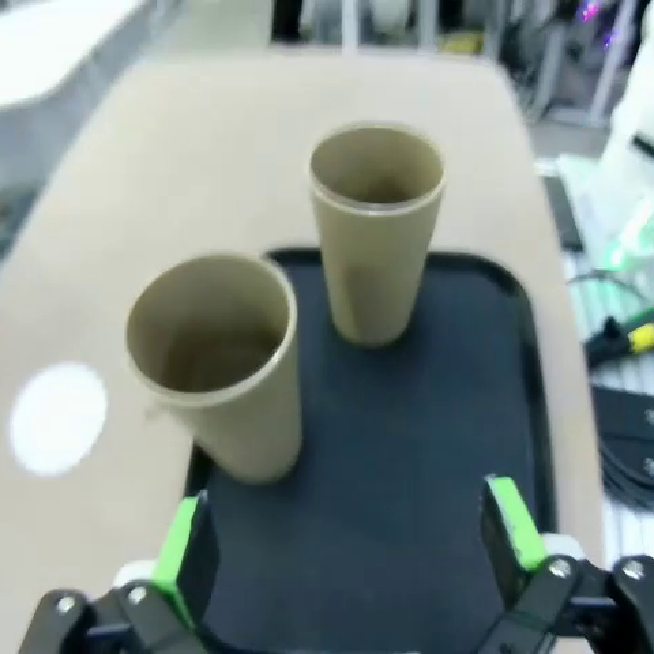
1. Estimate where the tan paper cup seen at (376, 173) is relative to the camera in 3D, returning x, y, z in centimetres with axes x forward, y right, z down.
(33.0, 4.0, -11.1)
